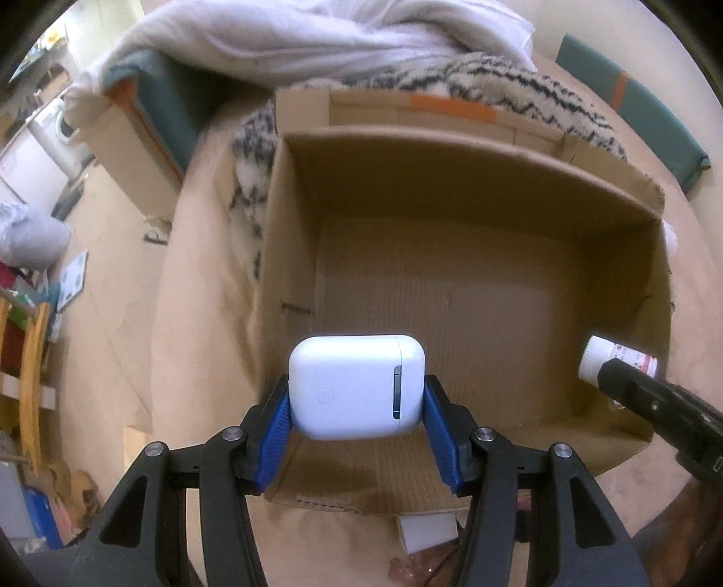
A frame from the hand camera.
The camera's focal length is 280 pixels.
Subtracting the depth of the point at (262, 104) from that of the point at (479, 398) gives -16.9 centimetres.
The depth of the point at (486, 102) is 25.0 centimetres.
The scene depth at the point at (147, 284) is 78.8 centimetres.
